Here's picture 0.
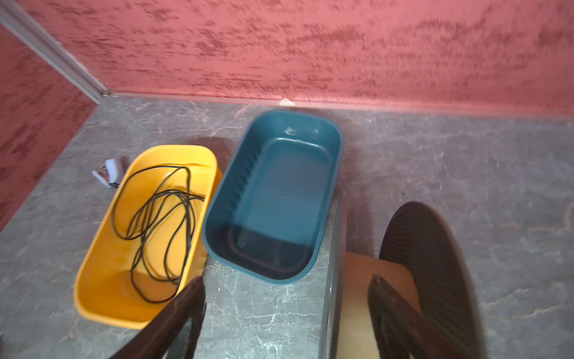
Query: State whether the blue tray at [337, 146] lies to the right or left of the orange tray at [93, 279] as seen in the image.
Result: right
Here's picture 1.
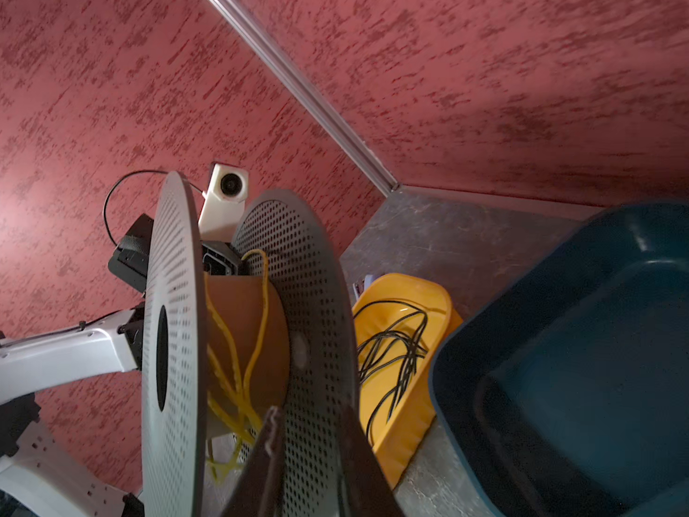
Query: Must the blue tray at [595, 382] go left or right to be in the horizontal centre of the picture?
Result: left
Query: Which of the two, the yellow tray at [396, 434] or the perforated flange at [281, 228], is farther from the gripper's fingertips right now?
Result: yellow tray
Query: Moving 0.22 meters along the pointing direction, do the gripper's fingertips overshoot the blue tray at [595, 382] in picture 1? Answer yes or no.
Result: yes
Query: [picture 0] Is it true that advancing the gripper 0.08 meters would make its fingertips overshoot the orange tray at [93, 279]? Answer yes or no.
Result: no
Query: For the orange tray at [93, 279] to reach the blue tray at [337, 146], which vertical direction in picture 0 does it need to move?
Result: up
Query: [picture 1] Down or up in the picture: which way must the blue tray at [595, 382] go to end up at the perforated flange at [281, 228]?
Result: up
